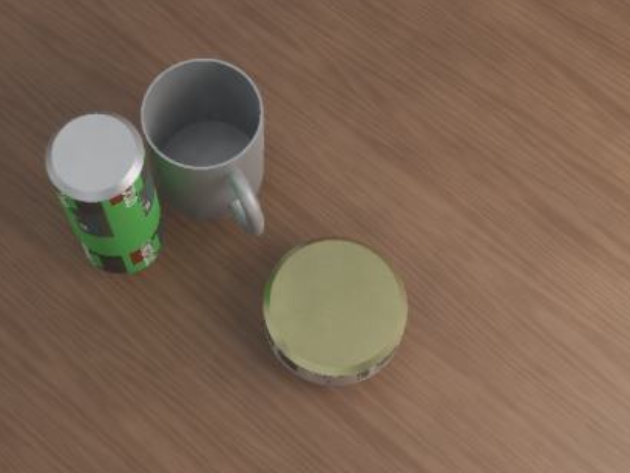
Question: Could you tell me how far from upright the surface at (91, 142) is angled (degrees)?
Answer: Approx. 90°

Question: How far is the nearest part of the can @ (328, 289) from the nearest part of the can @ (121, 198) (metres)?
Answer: Approx. 0.073m

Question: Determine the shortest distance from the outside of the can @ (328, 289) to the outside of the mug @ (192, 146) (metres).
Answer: Approx. 0.019m

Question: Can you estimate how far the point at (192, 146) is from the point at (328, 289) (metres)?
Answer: Approx. 0.139m

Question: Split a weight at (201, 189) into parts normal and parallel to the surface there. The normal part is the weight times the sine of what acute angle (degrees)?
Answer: Approx. 1°

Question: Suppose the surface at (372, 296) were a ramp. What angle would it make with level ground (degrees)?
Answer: Approx. 0°

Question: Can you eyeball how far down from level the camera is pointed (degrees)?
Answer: Approx. 71°

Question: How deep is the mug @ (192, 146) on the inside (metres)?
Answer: Approx. 0.083m

